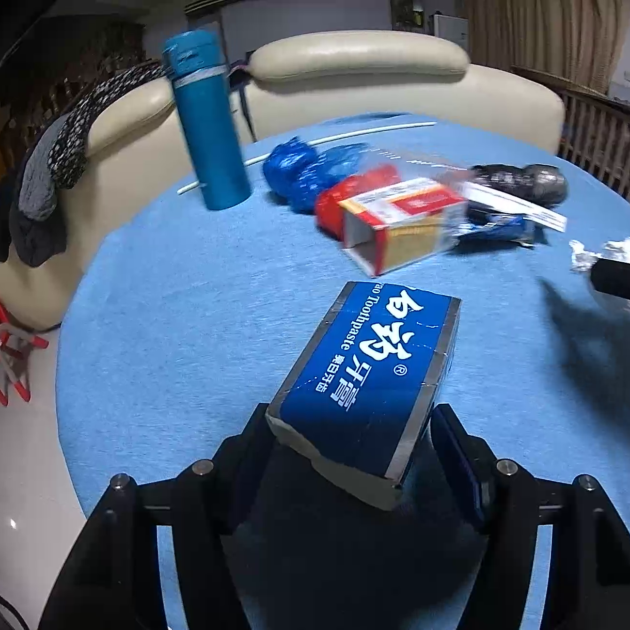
Q: Is a right pan the correct fix for the blue bottle at (215, 145) being off-centre?
A: No
Q: Because of the blue bottle at (215, 145), which side of the frame is the risky lane, right or left?
A: Left
